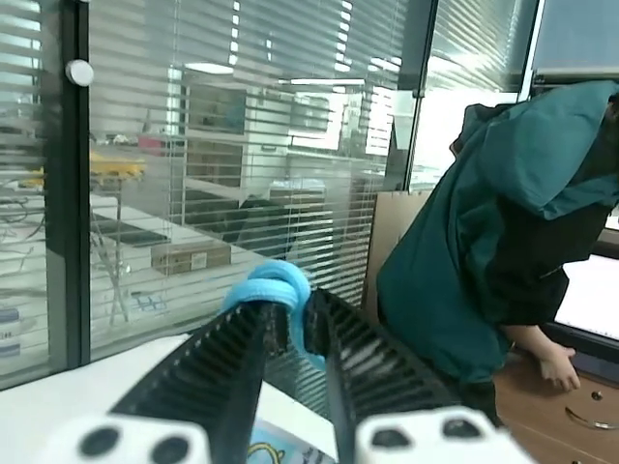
Q: Now determine: the spot at <324, 127> or the spot at <91, 242>, which is farther from the camera?
A: spot at <324, 127>
Q: Range to the spot at <396, 175> in metres? Round it. Leave out the unit.
A: 1.12
Q: Work out which of the spot at <584, 328> and the spot at <517, 182> is closer to the camera.
A: spot at <517, 182>
Q: Along the viewing direction, how far away is the spot at <429, 207> in metres? Round it. Leave out the unit.
A: 0.88
Q: Depth reading at the spot at <223, 88> in metres? Round it. Leave out the unit.
A: 0.73
